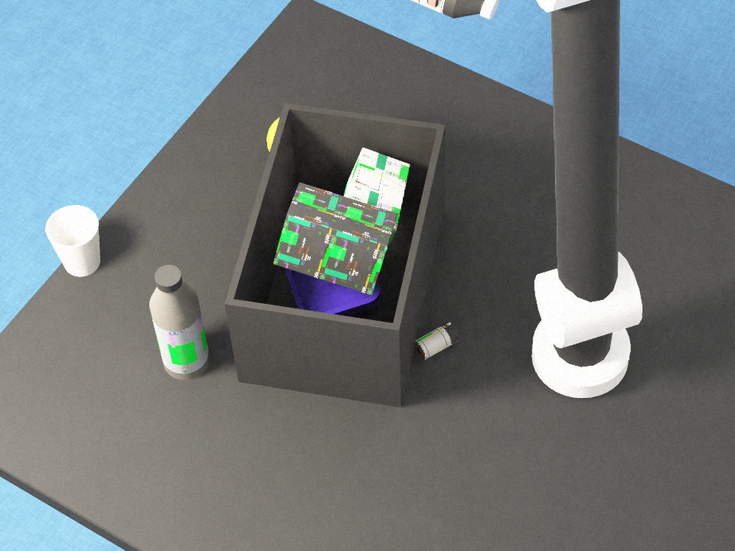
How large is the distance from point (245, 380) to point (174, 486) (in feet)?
0.520

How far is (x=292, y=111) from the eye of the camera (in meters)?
2.084

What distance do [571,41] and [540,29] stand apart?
66.07 inches

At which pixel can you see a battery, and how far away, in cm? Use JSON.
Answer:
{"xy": [436, 340], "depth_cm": 205.8}

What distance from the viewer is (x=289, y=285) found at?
2.064 meters

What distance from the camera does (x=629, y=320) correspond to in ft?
6.366

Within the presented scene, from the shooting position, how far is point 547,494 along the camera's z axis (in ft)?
6.443

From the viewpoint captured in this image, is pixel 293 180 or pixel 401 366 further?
pixel 293 180

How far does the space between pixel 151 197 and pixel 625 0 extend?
4.764ft

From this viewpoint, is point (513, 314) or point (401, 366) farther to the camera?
point (513, 314)

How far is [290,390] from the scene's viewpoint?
80.83 inches

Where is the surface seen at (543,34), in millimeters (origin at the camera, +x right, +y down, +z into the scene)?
(341, -468, 3317)

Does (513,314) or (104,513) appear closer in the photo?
(104,513)

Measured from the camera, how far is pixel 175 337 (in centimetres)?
198.6

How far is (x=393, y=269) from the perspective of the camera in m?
2.145

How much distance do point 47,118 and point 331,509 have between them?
59.18 inches

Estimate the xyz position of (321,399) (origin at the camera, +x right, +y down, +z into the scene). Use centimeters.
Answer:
(-5.5, 14.9, 204.5)

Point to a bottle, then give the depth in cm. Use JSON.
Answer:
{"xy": [178, 325], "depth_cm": 196.7}

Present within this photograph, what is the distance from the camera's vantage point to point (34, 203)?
10.232 feet
